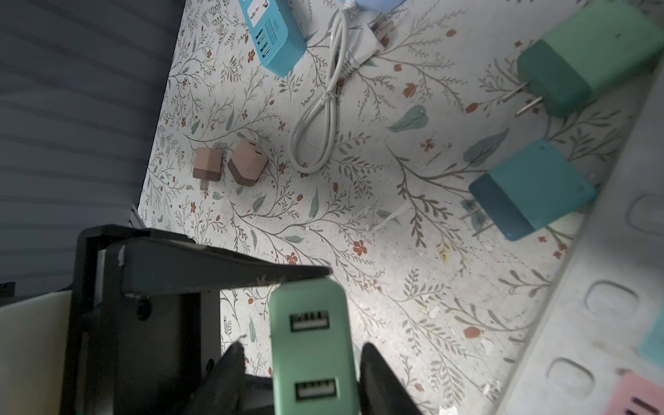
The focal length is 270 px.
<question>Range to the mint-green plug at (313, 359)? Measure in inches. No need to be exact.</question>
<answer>Approx. 3 in.</answer>
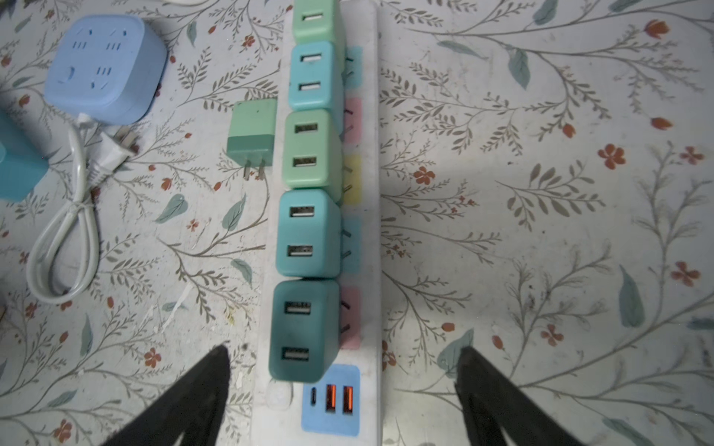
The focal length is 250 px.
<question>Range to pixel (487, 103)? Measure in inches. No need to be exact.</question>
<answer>Approx. 8 in.</answer>
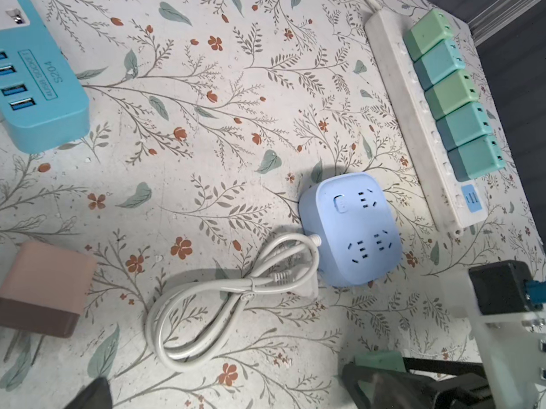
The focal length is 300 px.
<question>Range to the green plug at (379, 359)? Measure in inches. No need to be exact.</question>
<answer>Approx. 11 in.</answer>
